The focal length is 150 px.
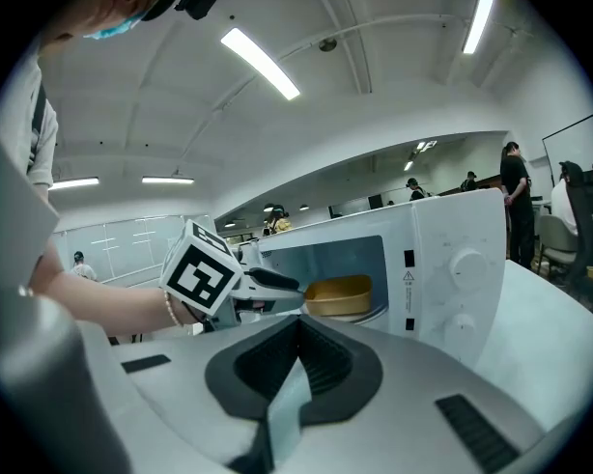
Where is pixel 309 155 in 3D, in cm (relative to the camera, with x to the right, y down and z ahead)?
(26.5, -166.9, 277.6)

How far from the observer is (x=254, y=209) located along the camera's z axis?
16.149 ft

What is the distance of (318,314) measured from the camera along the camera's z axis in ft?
1.024

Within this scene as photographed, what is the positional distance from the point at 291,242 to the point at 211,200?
5.299m

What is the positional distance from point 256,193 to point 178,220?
2.602 m

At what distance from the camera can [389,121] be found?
6.437 ft

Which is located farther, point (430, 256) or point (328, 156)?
point (328, 156)

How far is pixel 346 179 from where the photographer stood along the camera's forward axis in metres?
4.166

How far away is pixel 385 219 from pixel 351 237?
5.5 cm

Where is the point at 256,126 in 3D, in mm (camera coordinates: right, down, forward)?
(-949, -2610, 2934)

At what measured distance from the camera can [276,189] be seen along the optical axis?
342.8 centimetres

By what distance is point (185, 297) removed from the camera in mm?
120

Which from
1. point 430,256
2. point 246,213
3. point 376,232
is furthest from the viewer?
point 246,213

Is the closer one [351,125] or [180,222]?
[351,125]

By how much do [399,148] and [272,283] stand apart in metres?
3.259

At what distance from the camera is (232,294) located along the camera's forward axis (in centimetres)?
14.8

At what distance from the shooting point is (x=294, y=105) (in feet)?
8.217

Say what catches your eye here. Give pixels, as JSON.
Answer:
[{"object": "tan container", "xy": [339, 295]}]
